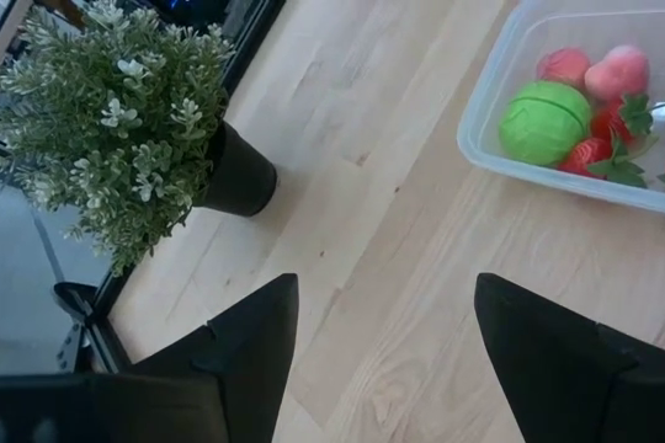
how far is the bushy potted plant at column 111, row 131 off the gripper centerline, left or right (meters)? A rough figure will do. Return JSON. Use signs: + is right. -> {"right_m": -0.17}
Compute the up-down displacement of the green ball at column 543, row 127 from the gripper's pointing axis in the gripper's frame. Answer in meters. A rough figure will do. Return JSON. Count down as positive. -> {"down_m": -0.03}
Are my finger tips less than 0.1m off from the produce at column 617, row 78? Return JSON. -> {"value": false}
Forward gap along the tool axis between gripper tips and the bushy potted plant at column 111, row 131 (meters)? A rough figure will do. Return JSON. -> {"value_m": 0.17}
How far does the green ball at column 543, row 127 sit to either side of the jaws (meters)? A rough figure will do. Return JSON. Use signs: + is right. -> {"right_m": 0.10}
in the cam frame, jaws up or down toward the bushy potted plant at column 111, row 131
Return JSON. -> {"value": "up"}
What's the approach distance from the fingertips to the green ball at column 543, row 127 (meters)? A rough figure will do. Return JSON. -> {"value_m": 0.14}
